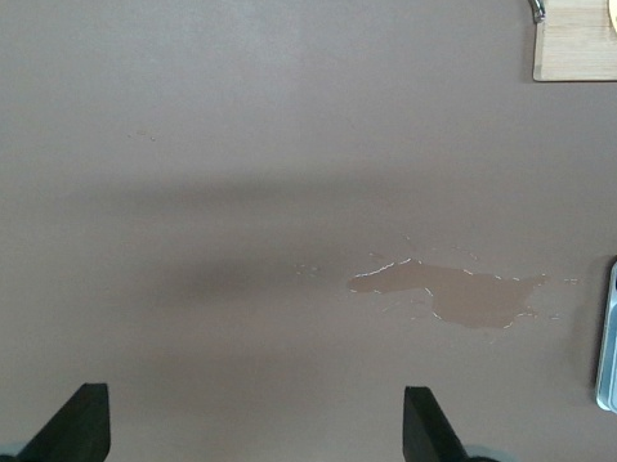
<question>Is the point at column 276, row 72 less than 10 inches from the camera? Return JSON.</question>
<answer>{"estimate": false}</answer>
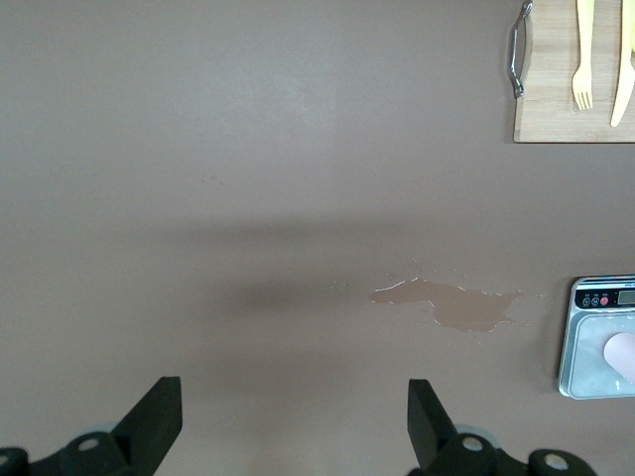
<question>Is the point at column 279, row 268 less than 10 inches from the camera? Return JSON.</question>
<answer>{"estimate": false}</answer>
